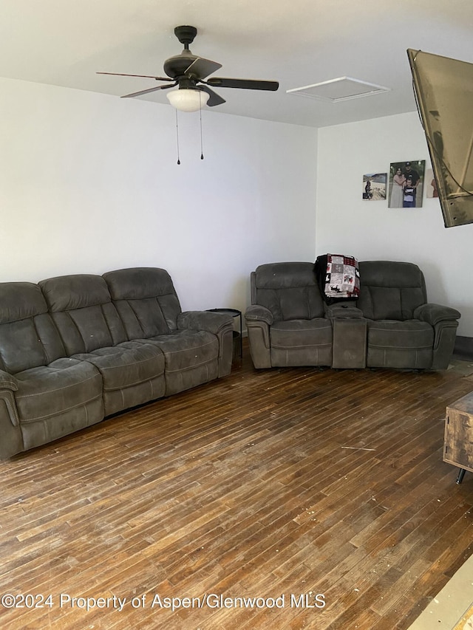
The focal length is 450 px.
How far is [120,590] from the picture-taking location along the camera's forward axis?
6.11 ft

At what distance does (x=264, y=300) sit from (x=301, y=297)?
426 mm

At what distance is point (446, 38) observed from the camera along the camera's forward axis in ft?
9.56

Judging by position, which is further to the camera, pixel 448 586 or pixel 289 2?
pixel 289 2

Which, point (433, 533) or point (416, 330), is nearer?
point (433, 533)

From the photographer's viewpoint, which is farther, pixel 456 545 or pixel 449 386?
pixel 449 386

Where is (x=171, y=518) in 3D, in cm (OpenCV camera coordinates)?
(-34, 105, 230)

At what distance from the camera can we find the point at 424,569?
1.94m

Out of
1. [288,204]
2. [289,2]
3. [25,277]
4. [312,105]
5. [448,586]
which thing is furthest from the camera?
[288,204]

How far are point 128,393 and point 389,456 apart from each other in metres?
1.93

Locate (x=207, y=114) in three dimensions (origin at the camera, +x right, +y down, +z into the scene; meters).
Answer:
(-0.31, -2.15, 4.80)

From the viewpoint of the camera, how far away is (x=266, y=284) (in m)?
4.86

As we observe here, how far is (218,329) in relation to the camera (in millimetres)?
4148

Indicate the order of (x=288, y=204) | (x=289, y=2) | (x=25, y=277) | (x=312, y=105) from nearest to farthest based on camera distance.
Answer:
(x=289, y=2)
(x=25, y=277)
(x=312, y=105)
(x=288, y=204)

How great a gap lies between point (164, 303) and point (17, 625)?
3006mm

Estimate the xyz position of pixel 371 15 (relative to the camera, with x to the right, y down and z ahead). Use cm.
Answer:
(76, -170, 254)

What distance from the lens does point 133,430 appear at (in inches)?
129

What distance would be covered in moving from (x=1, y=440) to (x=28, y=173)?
2213 millimetres

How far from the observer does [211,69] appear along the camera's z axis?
8.37 ft

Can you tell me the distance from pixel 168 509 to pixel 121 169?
3.19m

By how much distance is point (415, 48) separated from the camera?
3.07m

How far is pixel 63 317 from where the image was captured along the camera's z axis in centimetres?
371

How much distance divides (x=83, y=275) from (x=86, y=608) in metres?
2.75
